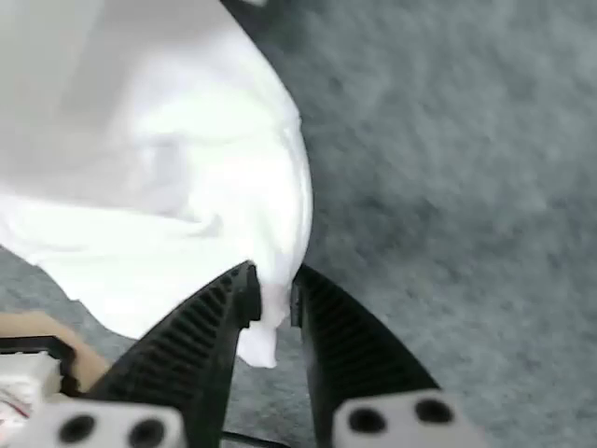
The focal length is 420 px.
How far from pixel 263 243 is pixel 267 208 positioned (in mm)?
12

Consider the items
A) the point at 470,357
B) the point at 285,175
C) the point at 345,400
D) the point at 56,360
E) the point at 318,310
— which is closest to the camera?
the point at 345,400

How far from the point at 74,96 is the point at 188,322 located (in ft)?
0.25

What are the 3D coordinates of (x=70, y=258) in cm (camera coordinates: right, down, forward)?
(-7.9, 1.4, 15.1)

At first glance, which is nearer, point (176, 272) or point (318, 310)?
point (318, 310)

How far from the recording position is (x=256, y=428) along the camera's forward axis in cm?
22.6

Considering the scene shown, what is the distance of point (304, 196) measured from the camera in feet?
0.43

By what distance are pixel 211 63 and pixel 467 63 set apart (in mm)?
67

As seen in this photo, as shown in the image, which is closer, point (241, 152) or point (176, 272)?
point (241, 152)

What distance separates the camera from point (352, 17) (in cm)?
10.7

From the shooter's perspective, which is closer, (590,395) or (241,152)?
(241,152)

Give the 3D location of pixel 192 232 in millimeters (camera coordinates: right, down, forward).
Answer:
(-34, 5, 141)

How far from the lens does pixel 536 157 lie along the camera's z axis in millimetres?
119

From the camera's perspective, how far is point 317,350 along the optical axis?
0.311 feet

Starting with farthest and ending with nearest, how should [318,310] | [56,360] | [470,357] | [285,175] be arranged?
[56,360]
[470,357]
[285,175]
[318,310]

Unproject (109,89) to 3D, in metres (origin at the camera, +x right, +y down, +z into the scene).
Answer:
(-0.053, -0.037, 0.122)

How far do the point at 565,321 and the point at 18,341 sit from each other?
0.817 ft

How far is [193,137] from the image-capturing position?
0.13 meters

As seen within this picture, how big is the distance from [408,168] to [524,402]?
12.4 centimetres

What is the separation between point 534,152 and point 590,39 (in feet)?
0.10

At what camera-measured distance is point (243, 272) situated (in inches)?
4.82

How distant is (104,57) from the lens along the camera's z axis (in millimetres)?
118

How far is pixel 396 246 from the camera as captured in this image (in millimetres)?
145
